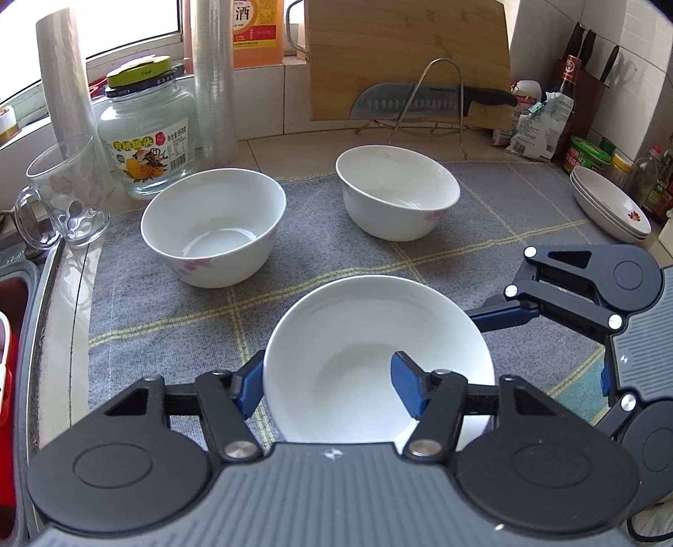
What is the distance between the camera and the surface at (361, 62)? Answer: 31.1 centimetres
For this image, determine the depth of the surface at (368, 106). Answer: 33.8 centimetres
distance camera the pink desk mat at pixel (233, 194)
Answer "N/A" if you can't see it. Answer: N/A
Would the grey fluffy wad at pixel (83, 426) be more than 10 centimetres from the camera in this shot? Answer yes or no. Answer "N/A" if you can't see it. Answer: N/A
Find a grey mat and give the pixel. Answer "N/A" if you can't see it. Answer: (160, 320)
